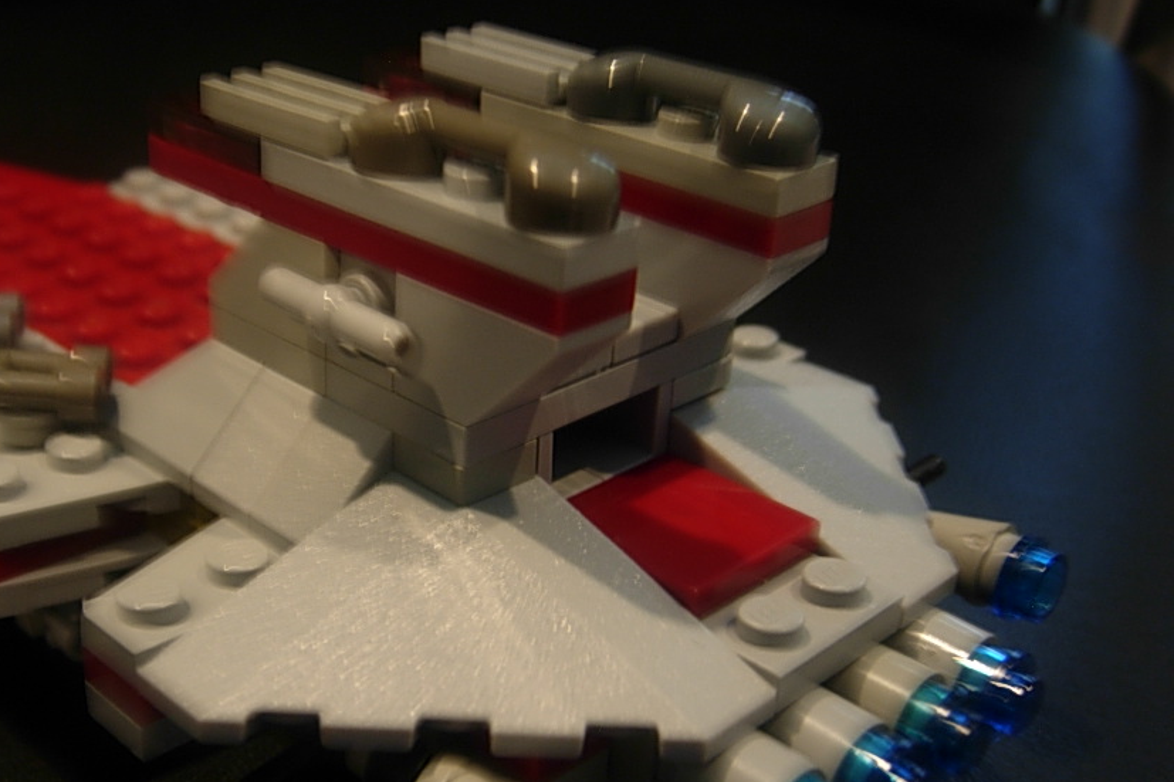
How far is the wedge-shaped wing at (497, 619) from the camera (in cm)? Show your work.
Opposite edges: (140, 678), (760, 678)
Actual size ≈ 4.3 cm
Apparent size = 760 − 140 = 620 px
Focal length ≈ 1510 px
Depth = focal length × actual size ÷ apparent size = 1510 × 4.3 ÷ 620 = 10.5 cm
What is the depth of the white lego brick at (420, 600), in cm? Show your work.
Opposite edges: (138, 673), (760, 677)
Actual size ≈ 4.3 cm
Apparent size = √((760 − 138)² + (677 − 673)²) = 622 px
Depth = focal length × actual size ÷ apparent size = 1510 × 4.3 ÷ 622 = 10.4 cm
